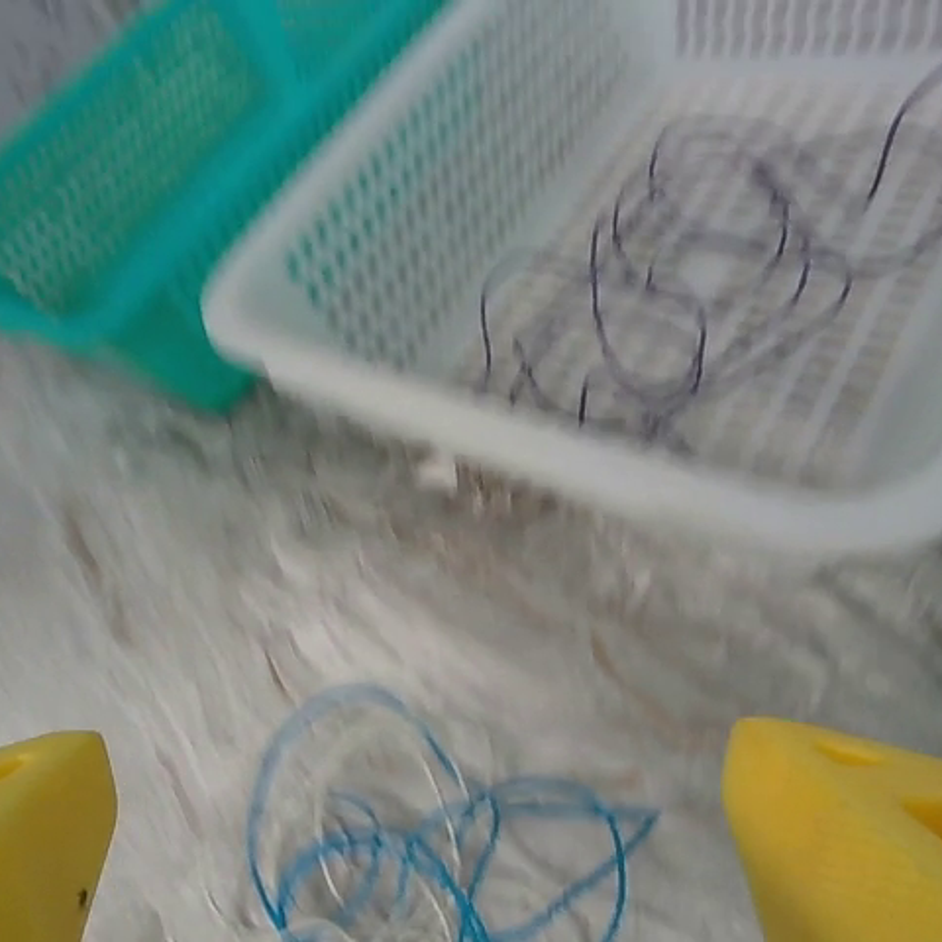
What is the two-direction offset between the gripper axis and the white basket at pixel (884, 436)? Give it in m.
right: 0.167; down: 0.031

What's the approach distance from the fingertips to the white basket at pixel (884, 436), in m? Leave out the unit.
0.177

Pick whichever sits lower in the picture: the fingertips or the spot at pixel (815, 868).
the spot at pixel (815, 868)

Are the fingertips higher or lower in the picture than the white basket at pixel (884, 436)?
lower

